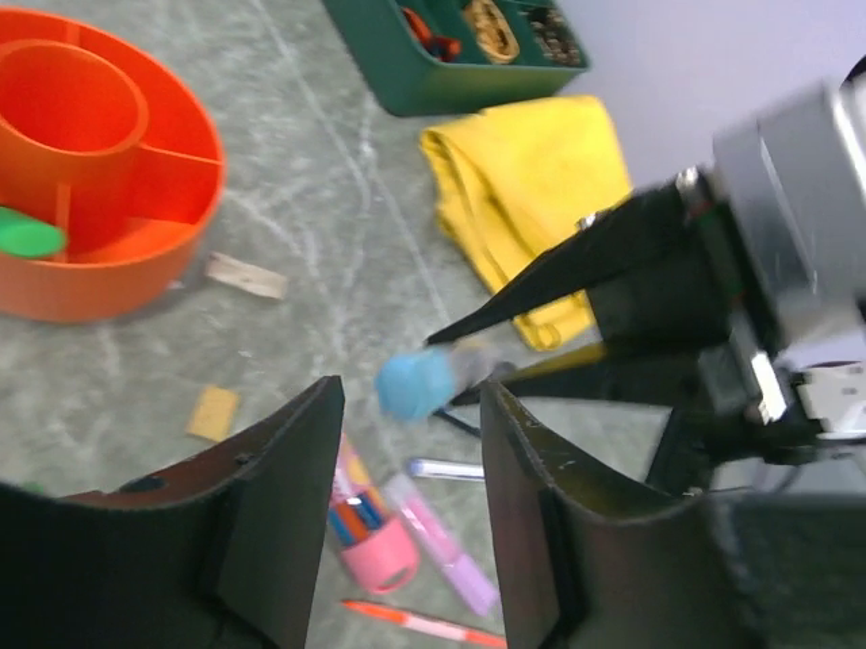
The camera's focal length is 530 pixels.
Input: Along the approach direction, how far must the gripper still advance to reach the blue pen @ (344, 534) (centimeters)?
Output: The approach depth from the fingertips to the blue pen @ (344, 534) is about 2.5 cm.
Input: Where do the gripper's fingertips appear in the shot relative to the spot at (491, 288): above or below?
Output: In the shot, the gripper's fingertips are below the spot at (491, 288).
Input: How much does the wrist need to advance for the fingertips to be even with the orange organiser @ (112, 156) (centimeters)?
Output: The forward distance from the fingertips along the gripper's axis to the orange organiser @ (112, 156) is 13.5 cm.
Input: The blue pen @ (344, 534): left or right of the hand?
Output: From the hand's current position, the blue pen @ (344, 534) is to the left.
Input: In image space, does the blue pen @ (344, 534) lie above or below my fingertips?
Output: The blue pen @ (344, 534) appears below the fingertips in the picture.
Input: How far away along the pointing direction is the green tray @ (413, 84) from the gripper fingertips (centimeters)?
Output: Only counting the approach direction, the green tray @ (413, 84) is forward of the fingertip plane by 41.6 cm.
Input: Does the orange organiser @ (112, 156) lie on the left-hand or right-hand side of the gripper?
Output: Horizontally, the orange organiser @ (112, 156) is offset from the gripper to the left.
